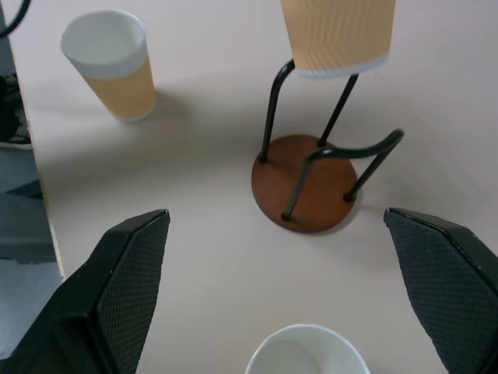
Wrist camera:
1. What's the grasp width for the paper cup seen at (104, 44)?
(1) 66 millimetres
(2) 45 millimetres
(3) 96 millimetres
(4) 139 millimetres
(1) 66 millimetres
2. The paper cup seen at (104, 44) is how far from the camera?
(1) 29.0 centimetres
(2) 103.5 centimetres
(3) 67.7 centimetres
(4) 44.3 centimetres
(1) 29.0 centimetres
